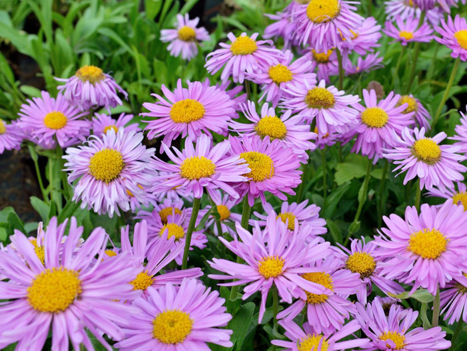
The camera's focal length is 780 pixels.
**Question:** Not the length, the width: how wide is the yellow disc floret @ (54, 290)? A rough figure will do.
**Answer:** 13 millimetres

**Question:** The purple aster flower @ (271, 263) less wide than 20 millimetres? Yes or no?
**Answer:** no

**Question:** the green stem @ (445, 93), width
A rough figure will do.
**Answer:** 2 millimetres

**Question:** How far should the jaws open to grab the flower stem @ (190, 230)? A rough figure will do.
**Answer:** 2 millimetres

